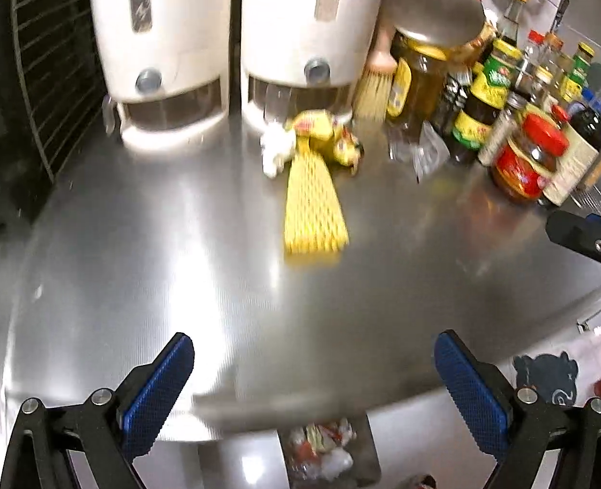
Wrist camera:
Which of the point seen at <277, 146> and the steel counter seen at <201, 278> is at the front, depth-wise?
the steel counter
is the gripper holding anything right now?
no, its two jaws are open with nothing between them.
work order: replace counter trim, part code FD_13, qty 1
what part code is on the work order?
FD_13
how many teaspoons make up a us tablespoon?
there are 3 teaspoons in a us tablespoon.
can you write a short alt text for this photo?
a robot gripper's view of a shiny metal counter with two white dispensers, some yellow items and a cluster of bottles and jars.
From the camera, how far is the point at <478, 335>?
about 20.6 centimetres
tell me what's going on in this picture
an open gripper with blue pads hovers over a metal counter that has crumpled scraps, a yellow bristly item, white dispensers and lots of condiment jars on it.
